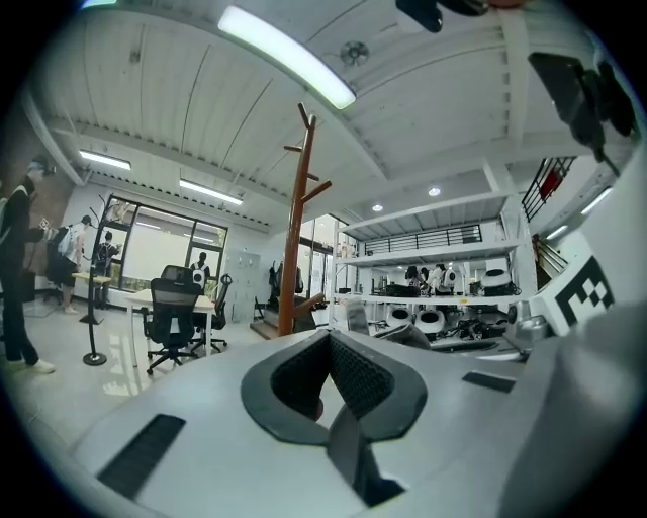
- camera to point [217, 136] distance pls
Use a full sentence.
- Point [217, 136] lies at roughly 1.441 metres from the camera.
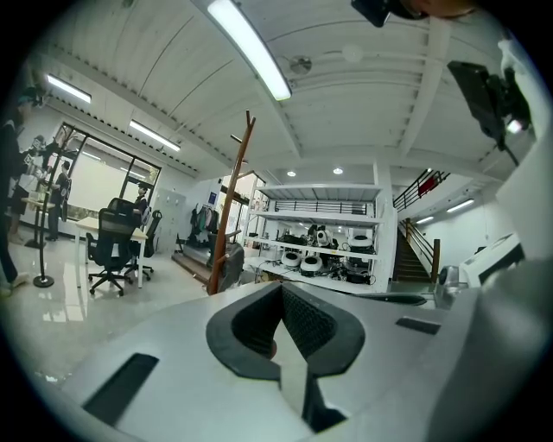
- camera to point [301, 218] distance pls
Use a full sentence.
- Point [301, 218] lies at roughly 1.915 metres from the camera.
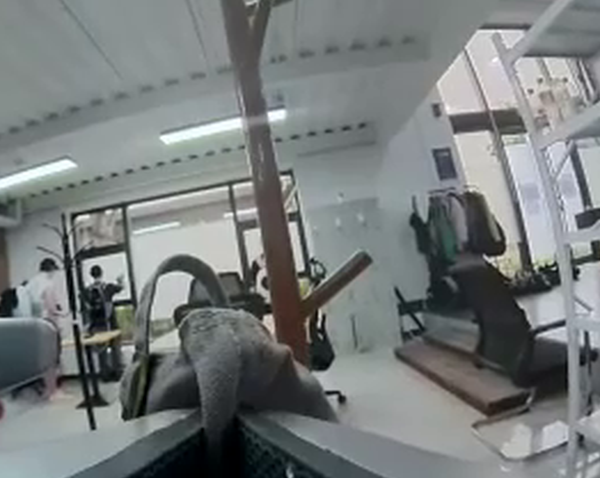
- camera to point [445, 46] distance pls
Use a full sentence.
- Point [445, 46] lies at roughly 2.756 metres from the camera.
